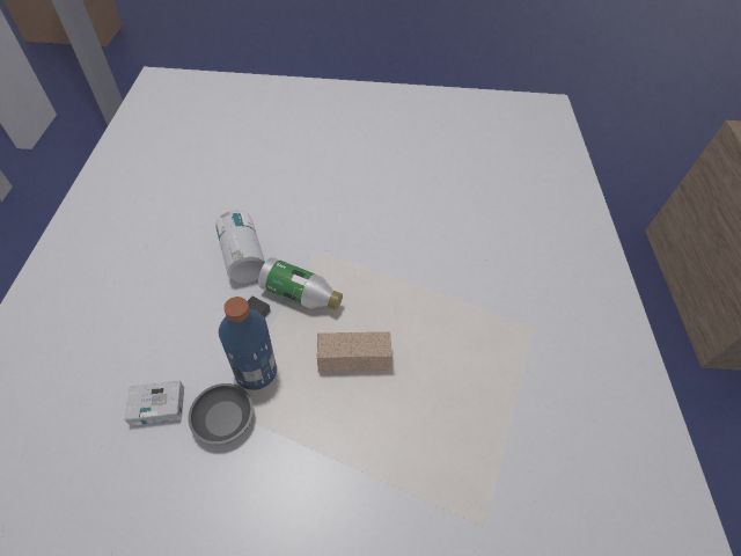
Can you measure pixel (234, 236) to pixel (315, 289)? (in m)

0.174

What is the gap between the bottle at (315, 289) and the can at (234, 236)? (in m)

0.008

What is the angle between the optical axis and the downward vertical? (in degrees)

37

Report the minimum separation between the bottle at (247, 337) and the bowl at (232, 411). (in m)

0.008

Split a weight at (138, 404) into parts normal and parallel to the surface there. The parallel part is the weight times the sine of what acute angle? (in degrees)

0

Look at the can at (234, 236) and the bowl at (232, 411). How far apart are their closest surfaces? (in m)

0.191

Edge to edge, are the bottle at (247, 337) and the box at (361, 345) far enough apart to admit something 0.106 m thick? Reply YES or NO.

NO

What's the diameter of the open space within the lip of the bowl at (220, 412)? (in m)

0.082

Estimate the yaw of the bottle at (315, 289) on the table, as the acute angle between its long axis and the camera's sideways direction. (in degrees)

24

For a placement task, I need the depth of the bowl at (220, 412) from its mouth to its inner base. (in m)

0.021

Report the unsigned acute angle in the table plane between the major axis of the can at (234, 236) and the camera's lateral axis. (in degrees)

69

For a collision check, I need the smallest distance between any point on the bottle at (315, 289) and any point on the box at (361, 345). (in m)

0.056

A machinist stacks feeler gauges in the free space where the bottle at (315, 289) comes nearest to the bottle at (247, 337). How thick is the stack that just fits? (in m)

0.093

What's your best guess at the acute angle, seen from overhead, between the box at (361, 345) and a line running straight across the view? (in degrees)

3

